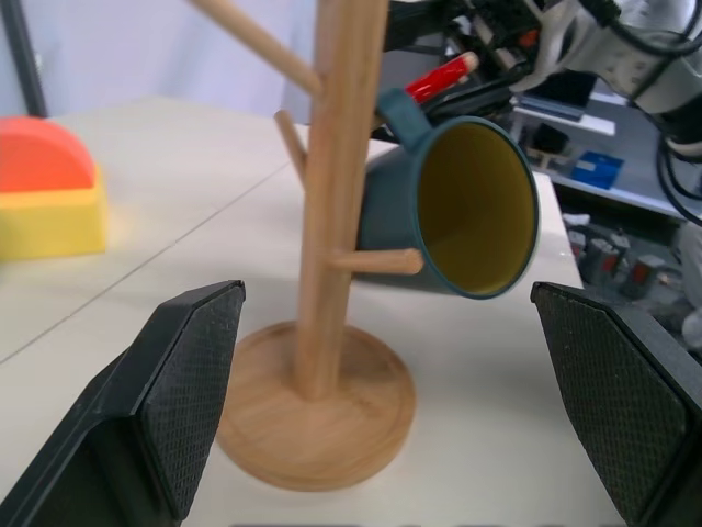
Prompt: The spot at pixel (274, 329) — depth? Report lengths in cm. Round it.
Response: Approximately 30 cm.

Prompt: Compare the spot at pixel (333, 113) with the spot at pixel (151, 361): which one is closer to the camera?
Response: Pretty sure it's the spot at pixel (151, 361).

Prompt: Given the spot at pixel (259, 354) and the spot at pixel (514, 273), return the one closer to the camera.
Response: Looks like the spot at pixel (514, 273).

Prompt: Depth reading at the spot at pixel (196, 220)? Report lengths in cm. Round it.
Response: The camera is 46 cm from the spot at pixel (196, 220).

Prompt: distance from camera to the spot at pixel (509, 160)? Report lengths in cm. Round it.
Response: About 21 cm from the camera.

